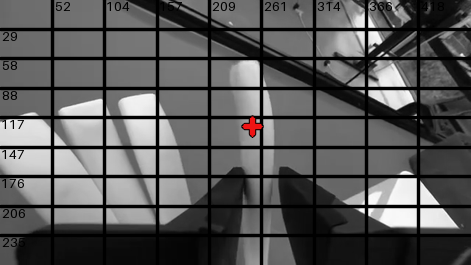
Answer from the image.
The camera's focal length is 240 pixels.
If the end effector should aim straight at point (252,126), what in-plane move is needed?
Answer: Move 0.4 cm left and 2.7 cm up to align with point (252,126).
